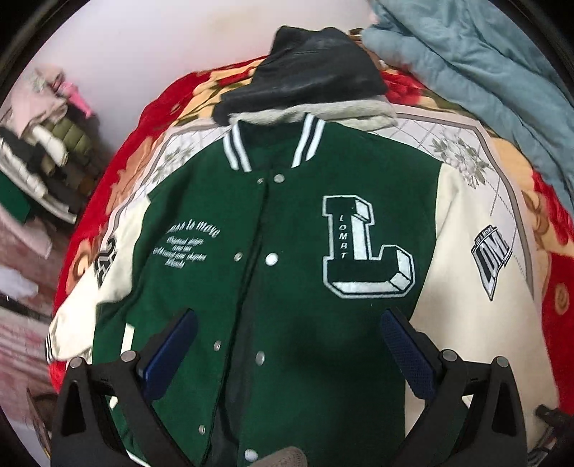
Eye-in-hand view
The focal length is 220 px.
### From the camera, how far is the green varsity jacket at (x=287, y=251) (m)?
0.297 m

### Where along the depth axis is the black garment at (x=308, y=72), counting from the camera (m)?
0.351 m

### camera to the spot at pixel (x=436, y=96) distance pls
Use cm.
39.5 cm

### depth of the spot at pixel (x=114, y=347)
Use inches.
10.5 in

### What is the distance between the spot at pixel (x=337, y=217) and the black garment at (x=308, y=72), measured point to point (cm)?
31.8 cm

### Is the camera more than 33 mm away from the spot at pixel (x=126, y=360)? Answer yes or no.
yes

